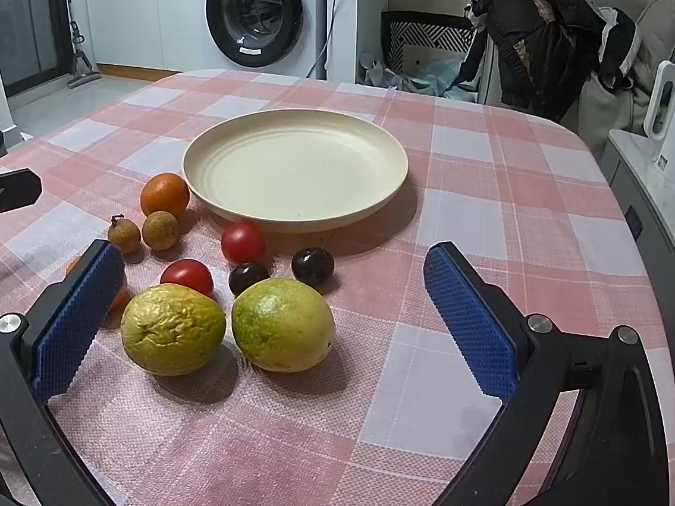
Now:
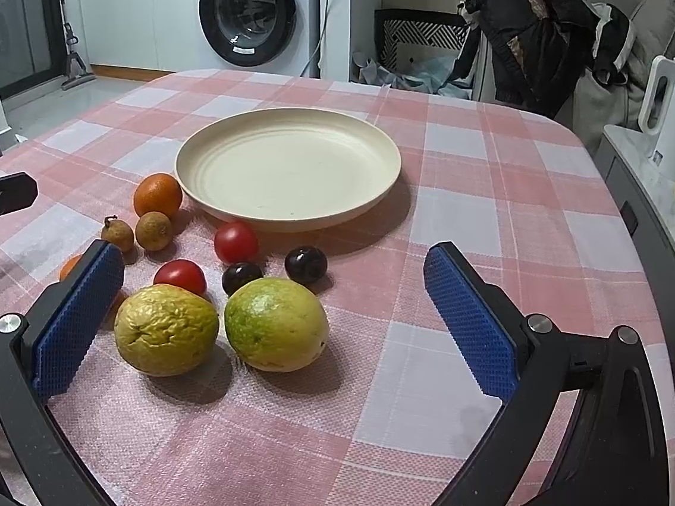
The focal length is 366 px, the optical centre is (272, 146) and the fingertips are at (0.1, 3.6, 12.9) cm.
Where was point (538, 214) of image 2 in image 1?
[543, 217]
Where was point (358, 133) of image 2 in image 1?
[364, 135]
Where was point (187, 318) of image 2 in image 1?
[194, 317]
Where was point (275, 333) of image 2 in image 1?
[282, 333]
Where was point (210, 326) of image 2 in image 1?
[217, 326]
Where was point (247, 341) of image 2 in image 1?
[254, 341]
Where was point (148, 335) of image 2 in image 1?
[155, 334]
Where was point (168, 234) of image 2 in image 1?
[174, 234]
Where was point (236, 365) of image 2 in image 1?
[242, 365]
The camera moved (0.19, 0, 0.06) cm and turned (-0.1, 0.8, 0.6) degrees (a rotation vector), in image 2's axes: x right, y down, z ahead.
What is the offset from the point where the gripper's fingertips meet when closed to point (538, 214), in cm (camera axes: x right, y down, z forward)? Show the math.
Same point in image 1: (543, 217)
Lens distortion: too large to triangulate
Estimated depth ≈ 24.9 cm
Right of the camera ≈ 22.9 cm
Down from the camera ≈ 5.9 cm
Offset = (right, down, depth) - fingertips = (22.9, 5.9, 24.9) - (0.1, 3.6, 12.9) = (22.8, 2.3, 12.0) cm
Between the fingers? no
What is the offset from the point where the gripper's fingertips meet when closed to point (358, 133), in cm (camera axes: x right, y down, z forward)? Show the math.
Same point in image 1: (364, 135)
Lens distortion: small
With the camera's turn undone = (364, 135) rotated by (0.1, -0.8, -0.6) degrees = (358, 133)
Shift in x = 358 - 358 = 0 px, too small to triangulate
Estimated depth ≈ 36.3 cm
Right of the camera ≈ 8.7 cm
Down from the camera ≈ -1.3 cm
Offset = (right, down, depth) - fingertips = (8.7, -1.3, 36.3) - (0.1, 3.6, 12.9) = (8.6, -4.9, 23.4) cm
Between the fingers? no
